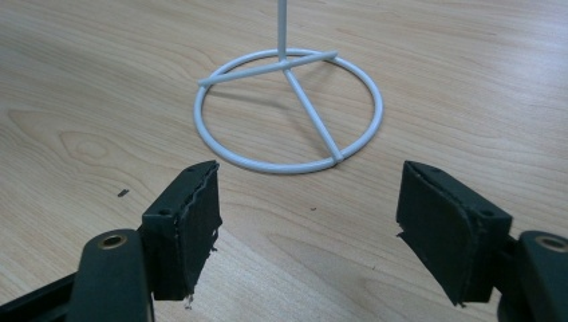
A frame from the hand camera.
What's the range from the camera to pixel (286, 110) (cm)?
Its depth is about 21 centimetres.

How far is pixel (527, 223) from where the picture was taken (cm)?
I'd estimate 15 centimetres.

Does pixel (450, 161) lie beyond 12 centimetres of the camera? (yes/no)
Yes.

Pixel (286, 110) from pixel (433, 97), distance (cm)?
I'd say 11 centimetres.

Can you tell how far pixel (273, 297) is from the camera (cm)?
Roughly 13 centimetres.

